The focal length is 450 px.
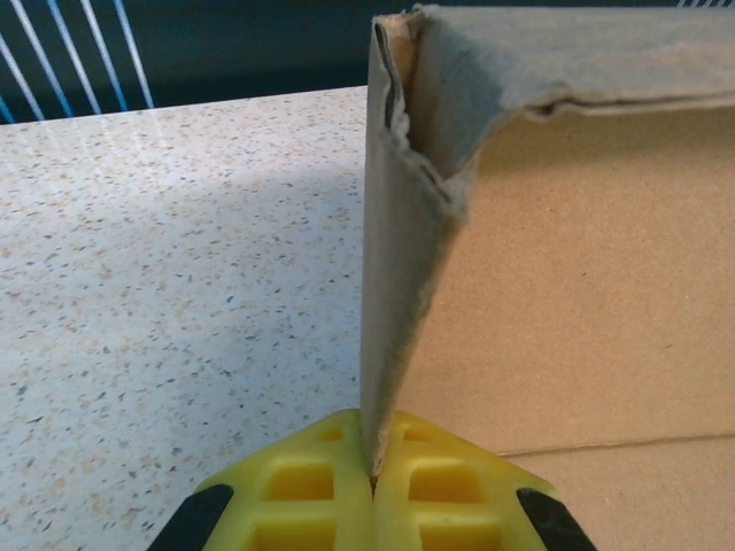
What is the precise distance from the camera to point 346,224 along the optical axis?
26.2cm

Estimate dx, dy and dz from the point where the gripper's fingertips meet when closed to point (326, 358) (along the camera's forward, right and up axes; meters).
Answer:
(0.113, -0.020, -0.004)

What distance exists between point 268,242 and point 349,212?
0.05 meters

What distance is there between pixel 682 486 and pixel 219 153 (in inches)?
11.84

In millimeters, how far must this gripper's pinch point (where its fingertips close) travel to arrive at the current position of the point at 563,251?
66

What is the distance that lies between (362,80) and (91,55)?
0.20 metres

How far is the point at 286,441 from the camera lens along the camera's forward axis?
7.7cm

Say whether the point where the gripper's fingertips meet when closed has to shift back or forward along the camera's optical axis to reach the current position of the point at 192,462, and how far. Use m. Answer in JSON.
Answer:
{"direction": "forward", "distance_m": 0.081}

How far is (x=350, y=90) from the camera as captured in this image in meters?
0.36

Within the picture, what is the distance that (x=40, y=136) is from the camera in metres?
0.29

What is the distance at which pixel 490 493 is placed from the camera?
0.202 feet

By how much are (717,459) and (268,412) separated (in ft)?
0.62

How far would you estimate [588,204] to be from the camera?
0.345 feet

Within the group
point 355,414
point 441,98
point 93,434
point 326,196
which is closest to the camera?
point 441,98

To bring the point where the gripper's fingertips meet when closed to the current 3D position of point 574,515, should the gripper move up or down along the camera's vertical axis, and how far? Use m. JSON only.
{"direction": "down", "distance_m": 0.056}

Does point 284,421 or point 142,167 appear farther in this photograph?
point 142,167

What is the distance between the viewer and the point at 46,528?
15.6cm

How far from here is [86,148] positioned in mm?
286

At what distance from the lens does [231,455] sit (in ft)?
0.58

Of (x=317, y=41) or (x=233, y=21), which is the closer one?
(x=233, y=21)

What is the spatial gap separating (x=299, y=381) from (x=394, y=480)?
13.9 cm

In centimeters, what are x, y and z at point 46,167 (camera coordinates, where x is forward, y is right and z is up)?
(27.2, -19.7, 6.6)

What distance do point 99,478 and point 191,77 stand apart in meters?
0.28

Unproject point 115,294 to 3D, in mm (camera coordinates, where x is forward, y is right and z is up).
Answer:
(219, -124, -10)

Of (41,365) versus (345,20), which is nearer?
(41,365)

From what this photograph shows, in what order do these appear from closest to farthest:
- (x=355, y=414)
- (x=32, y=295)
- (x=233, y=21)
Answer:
(x=355, y=414)
(x=32, y=295)
(x=233, y=21)

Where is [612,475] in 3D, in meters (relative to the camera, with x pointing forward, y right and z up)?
(0.176, 0.097, -0.080)
